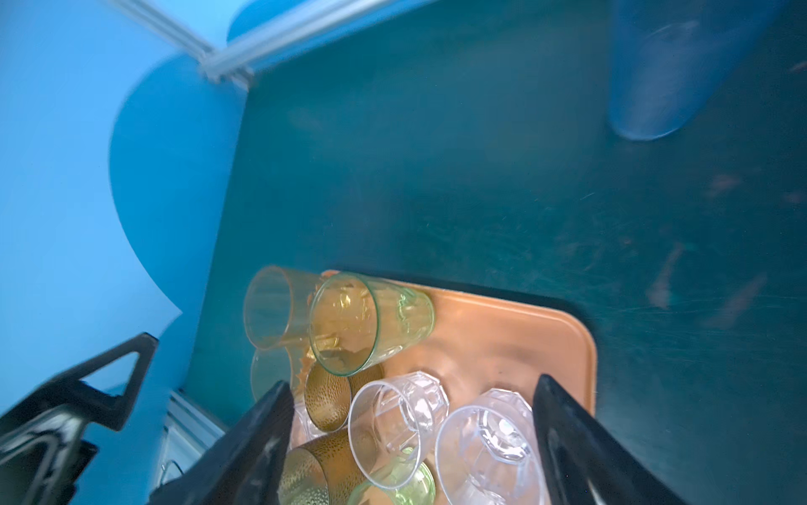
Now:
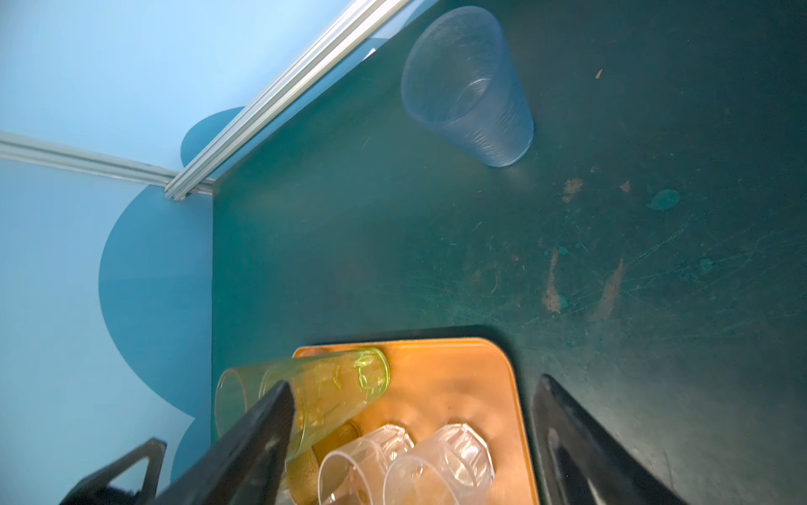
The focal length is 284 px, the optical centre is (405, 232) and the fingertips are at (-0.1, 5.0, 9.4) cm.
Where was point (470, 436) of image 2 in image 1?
[522, 406]
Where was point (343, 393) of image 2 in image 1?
[377, 330]
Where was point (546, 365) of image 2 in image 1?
[632, 357]
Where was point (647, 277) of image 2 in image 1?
[791, 298]
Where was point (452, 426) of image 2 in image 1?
[502, 391]
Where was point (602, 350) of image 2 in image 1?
[708, 358]
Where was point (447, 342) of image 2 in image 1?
[516, 307]
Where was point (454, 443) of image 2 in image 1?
[501, 409]
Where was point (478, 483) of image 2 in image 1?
[522, 455]
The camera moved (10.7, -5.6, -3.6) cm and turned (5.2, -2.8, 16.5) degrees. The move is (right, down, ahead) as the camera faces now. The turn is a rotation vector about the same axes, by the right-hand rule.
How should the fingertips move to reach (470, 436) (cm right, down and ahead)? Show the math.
Same point in image 1: (522, 406)
Lens distortion: small
With the camera's turn undone = (522, 406) rotated by (-5.2, 2.8, -16.5) degrees = (599, 401)
Shift in x = 599 − 470 = 129 px
Pixels from centre = 599 − 405 = 194 px
Depth = (focal length × move right − pixels from centre × move ahead) ÷ shift = (284 × 10.7 − 194 × (-3.6)) ÷ 129 = (3038.8 − (-698.4)) ÷ 129 = 3737.2 ÷ 129 = 29.0 cm
Right of the camera ≈ 6.6 cm
Down from the camera ≈ 19.6 cm
From the fingertips = (right, down, depth) − fingertips = (6.6, 19.6, 29.0) − (-0.1, 5.0, 9.4) = (6.7, 14.6, 19.6) cm
Between the fingers? no
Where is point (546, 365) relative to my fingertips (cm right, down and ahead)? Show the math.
Same point in image 1: (632, 357)
Lens distortion: small
With the camera's turn undone = (632, 357) rotated by (-5.2, 2.8, -16.5) degrees = (697, 316)
Shift in x = 697 − 546 = 151 px
Pixels from centre = 697 − 405 = 292 px
Depth = (focal length × move right − pixels from centre × move ahead) ÷ shift = (284 × 10.7 − 292 × (-3.6)) ÷ 151 = (3038.8 − (-1051.2)) ÷ 151 = 4090 ÷ 151 = 27.1 cm
Right of the camera ≈ 13.4 cm
Down from the camera ≈ 11.9 cm
From the fingertips = (right, down, depth) − fingertips = (13.4, 11.9, 27.1) − (-0.1, 5.0, 9.4) = (13.5, 6.9, 17.7) cm
Between the fingers? no
